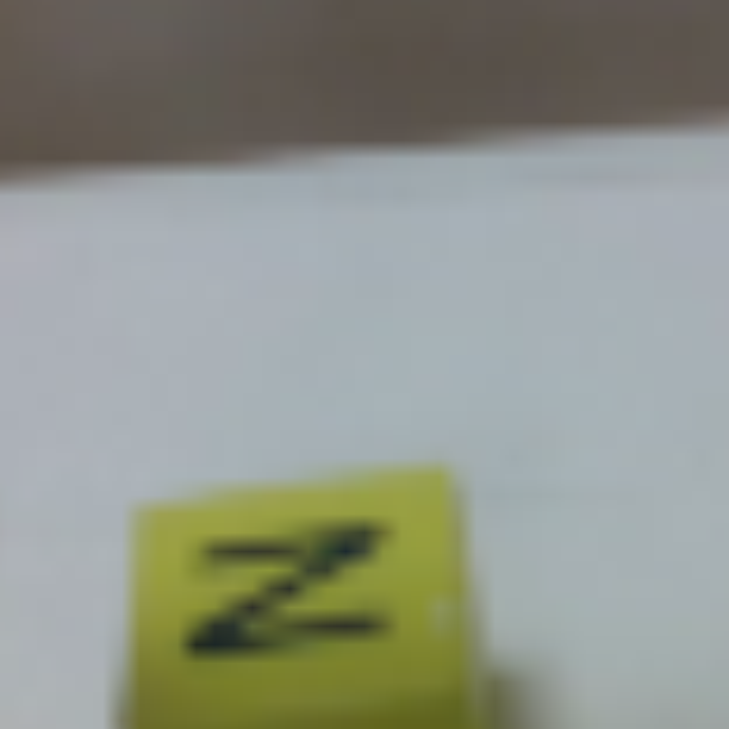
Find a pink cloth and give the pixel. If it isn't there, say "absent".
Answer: absent
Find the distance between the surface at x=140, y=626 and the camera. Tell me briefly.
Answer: Around 20.3 centimeters.
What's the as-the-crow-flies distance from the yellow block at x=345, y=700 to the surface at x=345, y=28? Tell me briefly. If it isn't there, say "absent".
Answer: Around 23.0 centimeters, point to point.
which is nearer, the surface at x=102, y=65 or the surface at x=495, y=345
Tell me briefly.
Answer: That would be the surface at x=495, y=345.
